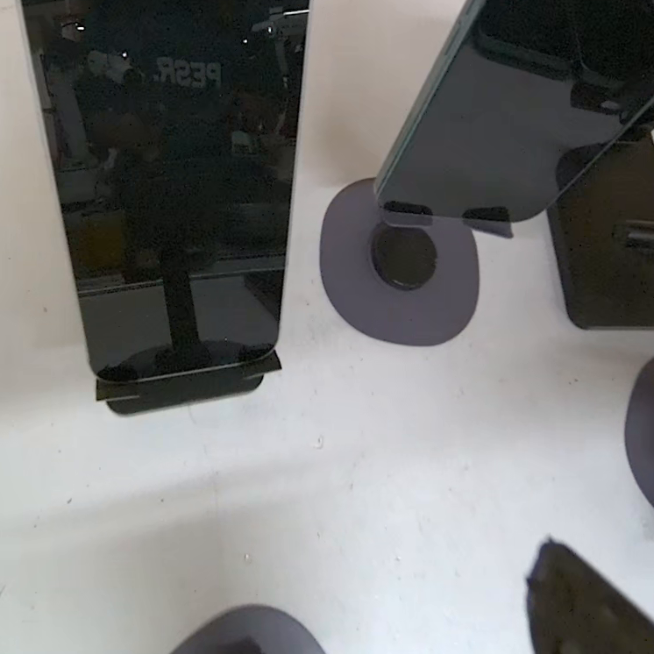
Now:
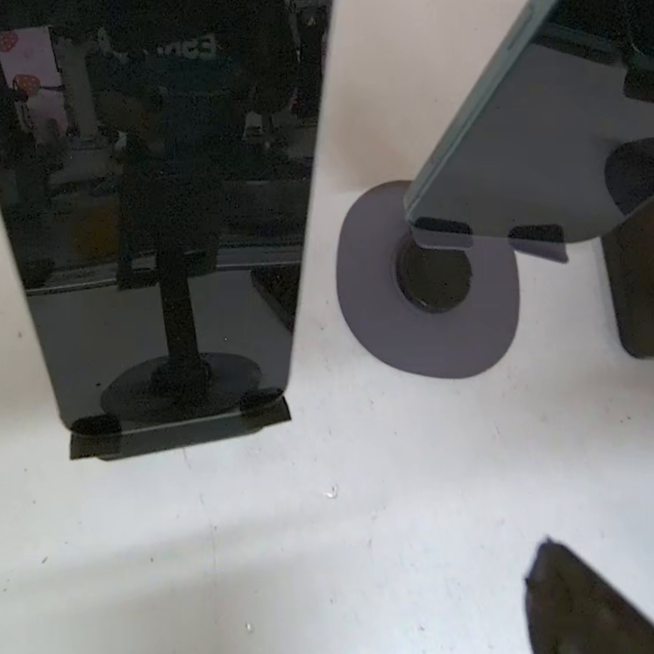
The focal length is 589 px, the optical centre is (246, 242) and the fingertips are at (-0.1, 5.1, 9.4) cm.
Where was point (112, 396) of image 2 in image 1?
[128, 364]
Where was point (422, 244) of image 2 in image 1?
[391, 223]
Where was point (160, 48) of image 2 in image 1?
[156, 75]
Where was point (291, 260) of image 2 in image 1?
[278, 264]
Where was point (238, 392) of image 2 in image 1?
[235, 355]
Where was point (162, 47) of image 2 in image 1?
[158, 75]
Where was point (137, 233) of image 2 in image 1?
[141, 230]
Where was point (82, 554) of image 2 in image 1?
[102, 495]
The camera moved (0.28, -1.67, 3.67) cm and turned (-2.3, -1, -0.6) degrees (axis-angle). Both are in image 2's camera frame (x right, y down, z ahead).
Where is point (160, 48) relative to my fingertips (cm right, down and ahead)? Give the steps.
Same point in image 1: (156, 75)
Lens distortion: small
Corrected for the turn = (156, 75) rotated by (2.3, 1, 0.6) degrees = (167, 49)
Parallax in x = 167 - 160 = 7 px, too small to triangulate
Depth ~ 11.0 cm
Right of the camera ~ -1.6 cm
Down from the camera ~ -3.4 cm
From the fingertips = (right, down, depth) - fingertips = (-1.6, -3.4, 11.0) - (-0.1, 5.1, 9.4) = (-1.5, -8.5, 1.6) cm
Between the fingers? no
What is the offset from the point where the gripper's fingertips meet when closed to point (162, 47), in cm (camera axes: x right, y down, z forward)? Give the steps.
Same point in image 1: (158, 75)
Lens distortion: small
Corrected for the turn = (158, 75) rotated by (2.3, 1, 0.6) degrees = (169, 49)
Parallax in x = 169 - 162 = 7 px, too small to triangulate
Depth ~ 11.0 cm
Right of the camera ~ -1.6 cm
Down from the camera ~ -3.4 cm
From the fingertips = (right, down, depth) - fingertips = (-1.6, -3.4, 11.0) - (-0.1, 5.1, 9.4) = (-1.5, -8.5, 1.6) cm
Between the fingers? no
